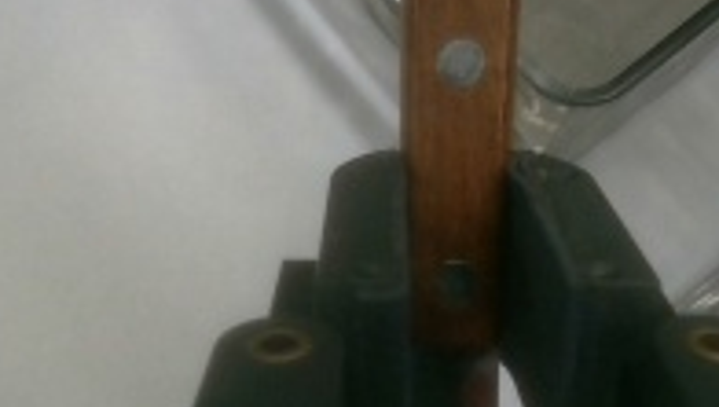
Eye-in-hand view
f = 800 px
Question: how far away is the brown riveted handle at [460, 53] from the camera in this shot
(Unit: centimeters)
Answer: Depth: 8.1 cm.

Question: Looking at this photo, what's the depth of the spot at pixel [251, 9]? (Unit: centimeters)
Answer: About 22.3 cm from the camera.

Question: Would you say the spot at pixel [698, 86] sits under 50 cm away from the camera? True or false?
Answer: True

Question: What distance separates the spot at pixel [251, 9] from the brown riveted handle at [460, 53]? (Unit: centimeters)
Answer: Estimated: 15.3 cm.

Question: How far from the spot at pixel [273, 12] is the spot at pixel [269, 188]? (Unit: centimeters)
Answer: They're about 5.0 cm apart.

Question: nearer the camera? the spot at pixel [1, 364] or the spot at pixel [515, 23]
Answer: the spot at pixel [515, 23]

